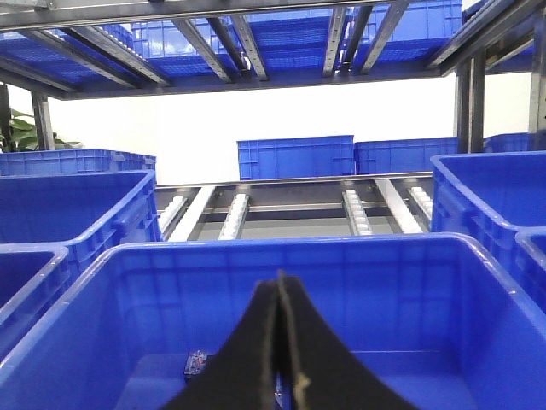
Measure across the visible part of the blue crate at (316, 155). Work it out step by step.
Real size: about 41.4 cm
Edges: (239, 160), (352, 154)
Apparent size = sqrt((352 - 239)^2 + (160 - 154)^2) = 113 px
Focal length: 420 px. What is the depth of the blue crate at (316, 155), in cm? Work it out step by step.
Depth = focal length * real size / apparent size = 420 * 41.4 / 113 = 153.9 cm
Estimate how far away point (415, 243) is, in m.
0.49
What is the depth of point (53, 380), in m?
0.37
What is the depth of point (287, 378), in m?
0.09
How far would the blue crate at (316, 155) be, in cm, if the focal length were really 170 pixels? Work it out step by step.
Depth = focal length * real size / apparent size = 170 * 41.4 / 113 = 62.3 cm
